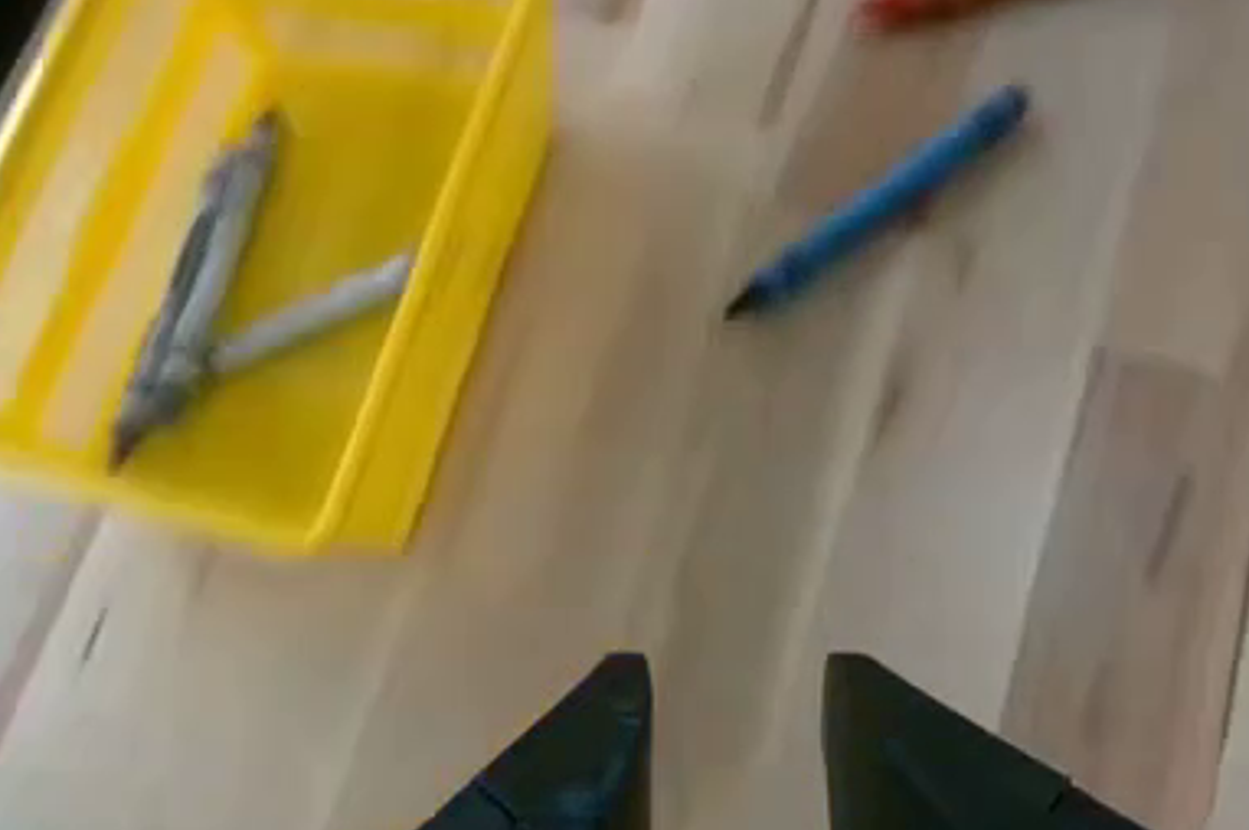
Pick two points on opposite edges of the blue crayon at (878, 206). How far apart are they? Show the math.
Real size ≈ 8.9 cm
Opposite edges: (735, 315), (1024, 96)
Apparent size = sqrt((1024 - 735)^2 + (315 - 96)^2) = 363 px
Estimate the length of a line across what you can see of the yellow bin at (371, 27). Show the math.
Real size ≈ 11.4 cm
Opposite edges: (11, 115), (495, 285)
Apparent size = sqrt((495 - 11)^2 + (285 - 115)^2) = 513 px
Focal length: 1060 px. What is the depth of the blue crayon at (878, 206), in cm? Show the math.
Depth = focal length * real size / apparent size = 1060 * 8.9 / 363 = 26.0 cm
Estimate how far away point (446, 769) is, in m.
0.239
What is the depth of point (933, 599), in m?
0.233
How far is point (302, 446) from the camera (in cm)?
26.3
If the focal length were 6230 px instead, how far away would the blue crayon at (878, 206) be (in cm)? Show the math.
Depth = focal length * real size / apparent size = 6230 * 8.9 / 363 = 152.7 cm
